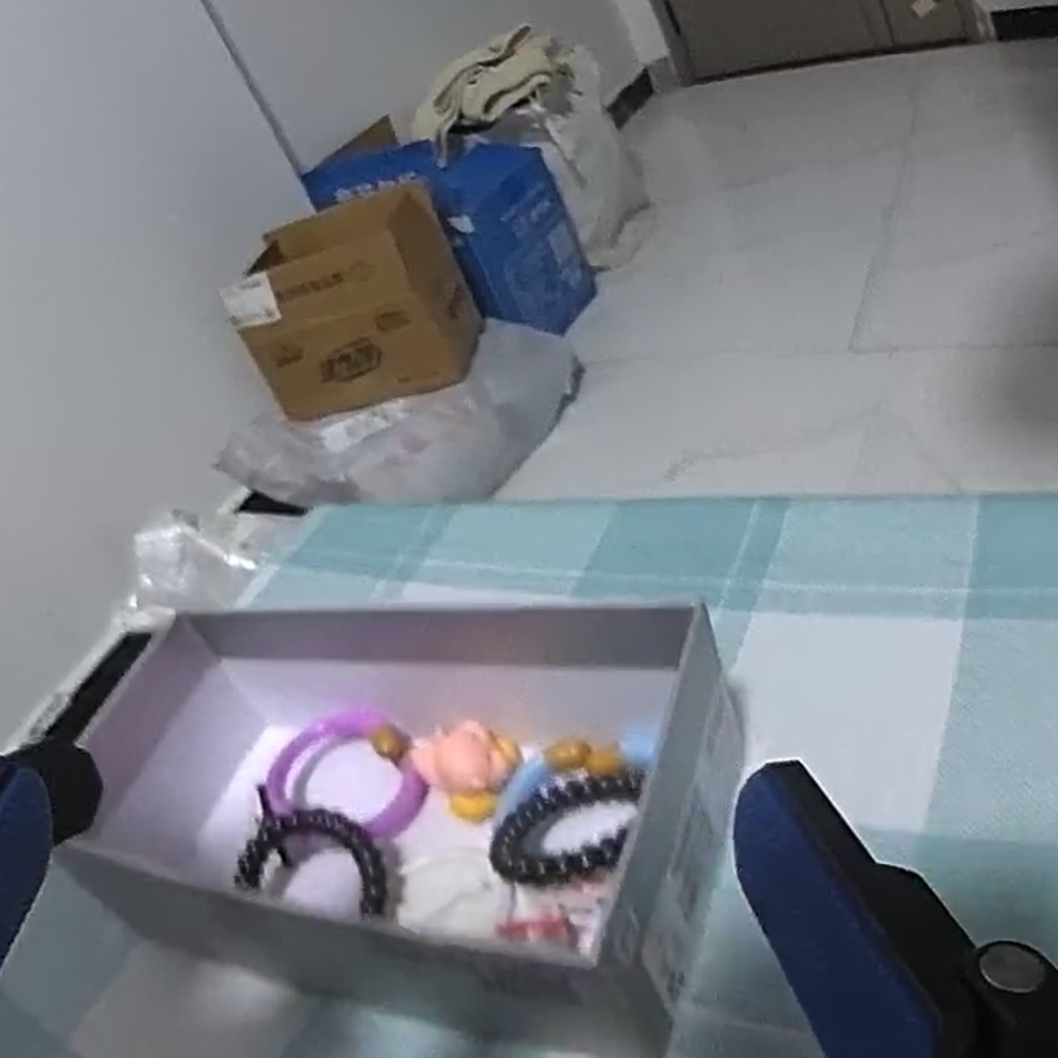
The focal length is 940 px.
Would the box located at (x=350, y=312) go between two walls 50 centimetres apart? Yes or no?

yes

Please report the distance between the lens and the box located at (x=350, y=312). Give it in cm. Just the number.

114.0

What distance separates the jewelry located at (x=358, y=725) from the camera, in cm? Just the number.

30.2

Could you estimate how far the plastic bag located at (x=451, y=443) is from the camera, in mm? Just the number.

1117

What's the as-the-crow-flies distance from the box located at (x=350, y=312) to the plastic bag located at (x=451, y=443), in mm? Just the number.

205

